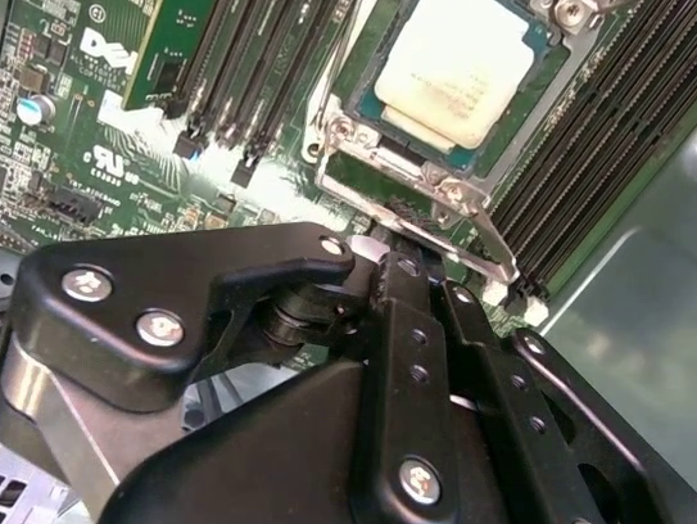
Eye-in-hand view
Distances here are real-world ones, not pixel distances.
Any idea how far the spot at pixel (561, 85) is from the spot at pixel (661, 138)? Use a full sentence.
The actual distance between the spot at pixel (561, 85) and the spot at pixel (661, 138) is close to 0.045 m.
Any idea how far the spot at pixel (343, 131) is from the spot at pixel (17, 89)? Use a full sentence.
The actual distance between the spot at pixel (343, 131) and the spot at pixel (17, 89) is close to 0.113 m.
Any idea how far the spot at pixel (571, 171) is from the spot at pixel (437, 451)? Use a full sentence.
The actual distance between the spot at pixel (571, 171) and the spot at pixel (437, 451) is close to 0.153 m.
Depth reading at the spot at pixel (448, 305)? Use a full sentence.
From the look of it, the spot at pixel (448, 305) is 0.125 m from the camera.
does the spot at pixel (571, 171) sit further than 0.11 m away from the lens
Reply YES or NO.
YES
